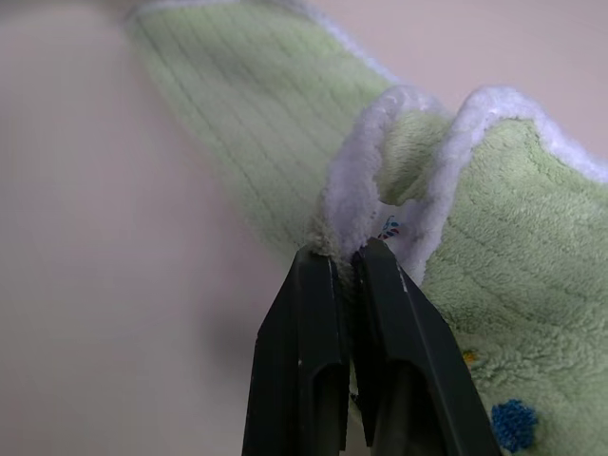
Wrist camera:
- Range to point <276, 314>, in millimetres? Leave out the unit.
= 68
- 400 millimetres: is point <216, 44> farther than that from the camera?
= No.
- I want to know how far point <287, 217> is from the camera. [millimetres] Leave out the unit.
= 125
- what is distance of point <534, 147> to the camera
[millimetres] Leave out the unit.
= 115
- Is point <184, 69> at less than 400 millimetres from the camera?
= Yes.
